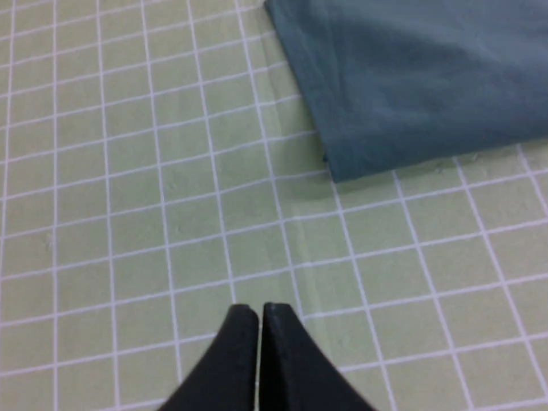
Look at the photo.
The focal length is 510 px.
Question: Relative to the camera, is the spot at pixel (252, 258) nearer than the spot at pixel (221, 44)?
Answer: yes

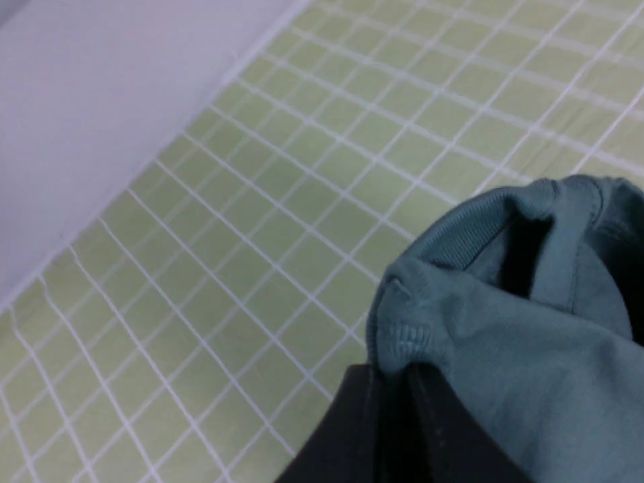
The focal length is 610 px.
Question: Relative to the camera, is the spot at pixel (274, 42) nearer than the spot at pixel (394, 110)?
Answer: no

